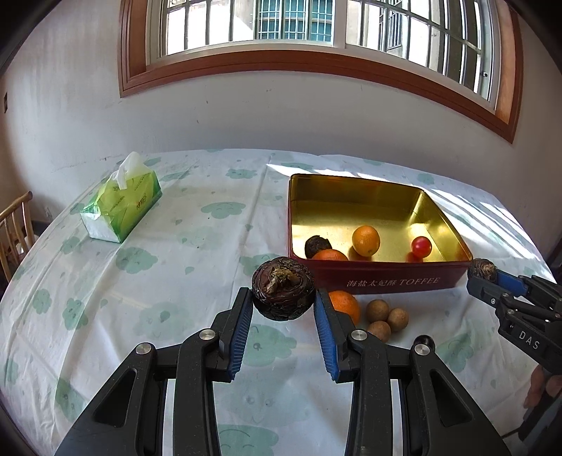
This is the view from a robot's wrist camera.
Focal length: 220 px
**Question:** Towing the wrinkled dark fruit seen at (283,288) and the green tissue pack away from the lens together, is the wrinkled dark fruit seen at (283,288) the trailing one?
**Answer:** Yes.

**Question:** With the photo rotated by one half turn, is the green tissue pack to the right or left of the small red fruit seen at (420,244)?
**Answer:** Right.

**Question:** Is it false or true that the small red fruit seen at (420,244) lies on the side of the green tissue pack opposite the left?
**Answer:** True.

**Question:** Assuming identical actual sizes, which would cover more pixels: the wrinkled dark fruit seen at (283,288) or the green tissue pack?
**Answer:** The wrinkled dark fruit.

